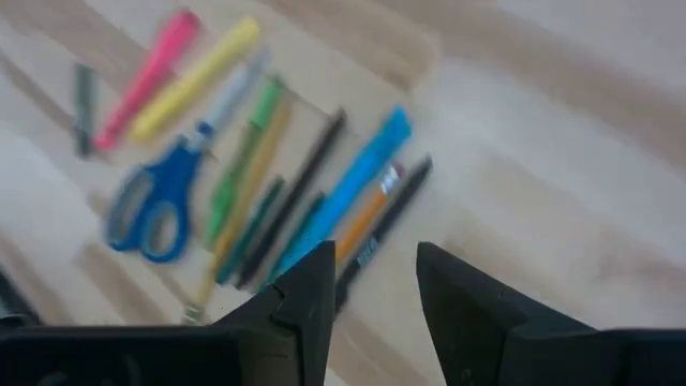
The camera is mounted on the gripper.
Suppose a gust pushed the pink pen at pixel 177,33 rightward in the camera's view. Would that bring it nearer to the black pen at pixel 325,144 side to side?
yes
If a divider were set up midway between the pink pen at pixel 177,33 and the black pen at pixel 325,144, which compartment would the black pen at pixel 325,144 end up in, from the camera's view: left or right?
right
